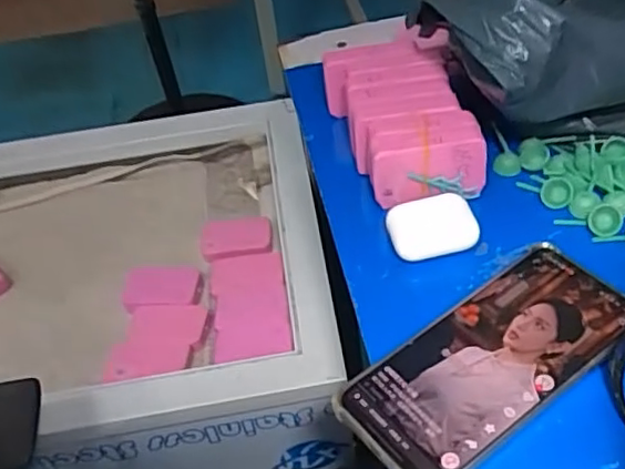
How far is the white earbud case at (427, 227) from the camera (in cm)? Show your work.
Edge pixels: (389, 239), (475, 217)
Physical size ≈ 5.5 cm
Size in the image = sqrt((475 - 389)^2 + (239 - 217)^2) = 89 px
Focal length ≈ 680 px
Depth = focal length * physical size / size in the image = 680 * 5.5 / 89 = 42.0 cm
